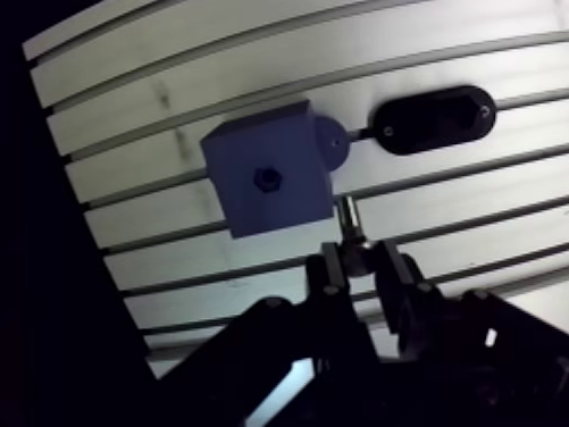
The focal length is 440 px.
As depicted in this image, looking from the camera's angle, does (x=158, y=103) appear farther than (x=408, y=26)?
Yes

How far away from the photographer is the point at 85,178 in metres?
0.381

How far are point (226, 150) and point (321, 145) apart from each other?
8.3 centimetres

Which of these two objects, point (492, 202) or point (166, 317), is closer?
point (492, 202)

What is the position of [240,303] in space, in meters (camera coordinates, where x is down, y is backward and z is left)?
(0.087, -0.416, 0.043)

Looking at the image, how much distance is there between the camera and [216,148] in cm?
28.7

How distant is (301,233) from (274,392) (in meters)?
0.187

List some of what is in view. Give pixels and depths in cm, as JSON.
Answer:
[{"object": "black oval holder", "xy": [434, 117], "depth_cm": 32.2}, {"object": "blue block", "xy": [256, 148], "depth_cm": 28.5}]

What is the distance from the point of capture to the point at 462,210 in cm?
36.0

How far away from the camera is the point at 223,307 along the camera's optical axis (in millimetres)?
419

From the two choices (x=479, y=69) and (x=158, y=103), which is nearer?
(x=479, y=69)

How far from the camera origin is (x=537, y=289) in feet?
1.225

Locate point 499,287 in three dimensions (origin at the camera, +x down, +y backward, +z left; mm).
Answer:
(72, -386, -210)

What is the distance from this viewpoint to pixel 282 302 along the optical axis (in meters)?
0.130

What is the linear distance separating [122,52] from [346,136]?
0.202 metres

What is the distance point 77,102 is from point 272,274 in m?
0.243

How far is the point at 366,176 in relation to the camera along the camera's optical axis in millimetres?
358

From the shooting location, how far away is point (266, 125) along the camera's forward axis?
0.915ft
